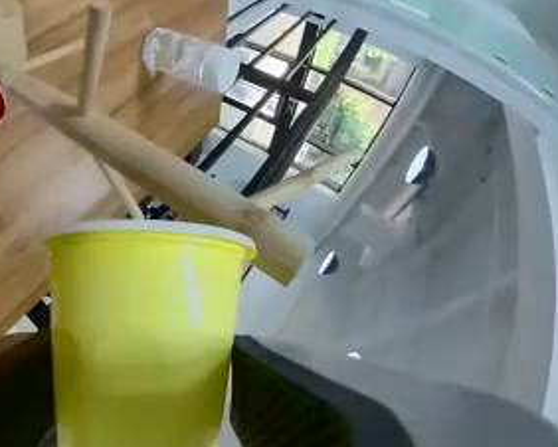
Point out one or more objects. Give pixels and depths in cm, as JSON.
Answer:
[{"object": "yellow cup", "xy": [141, 349], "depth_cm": 6.6}]

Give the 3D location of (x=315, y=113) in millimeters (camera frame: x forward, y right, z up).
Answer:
(1265, 170, 448)

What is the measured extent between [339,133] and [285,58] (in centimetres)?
195.9

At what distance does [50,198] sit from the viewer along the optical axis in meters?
0.371

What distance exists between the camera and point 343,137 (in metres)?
6.564

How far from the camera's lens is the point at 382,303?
5.781 m

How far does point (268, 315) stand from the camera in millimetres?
6690

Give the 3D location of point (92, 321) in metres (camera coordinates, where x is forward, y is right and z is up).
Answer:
(0.062, -0.043, -0.026)

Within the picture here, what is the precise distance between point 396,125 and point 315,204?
120.79 inches

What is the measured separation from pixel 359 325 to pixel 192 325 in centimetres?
652.4

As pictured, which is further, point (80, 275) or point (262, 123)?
point (262, 123)

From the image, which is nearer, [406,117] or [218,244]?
[218,244]

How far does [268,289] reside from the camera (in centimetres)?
694.7

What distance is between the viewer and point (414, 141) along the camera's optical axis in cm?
498.0

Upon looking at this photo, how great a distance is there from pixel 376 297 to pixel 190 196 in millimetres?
6461

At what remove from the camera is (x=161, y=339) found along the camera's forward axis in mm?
68

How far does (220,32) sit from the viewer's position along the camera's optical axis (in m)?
0.578

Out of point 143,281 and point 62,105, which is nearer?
point 143,281
